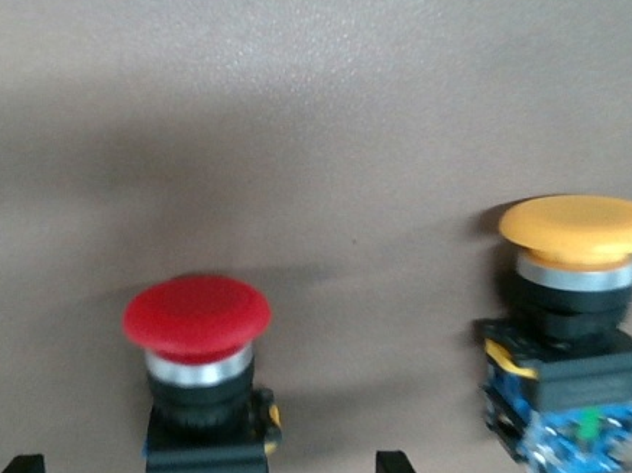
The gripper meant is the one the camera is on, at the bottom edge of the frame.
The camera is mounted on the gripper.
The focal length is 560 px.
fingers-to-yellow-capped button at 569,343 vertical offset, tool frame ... up by 3.8 cm
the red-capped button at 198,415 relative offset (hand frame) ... left by 0.2 cm, up by 2.0 cm, back by 1.4 cm
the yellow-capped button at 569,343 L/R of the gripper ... right
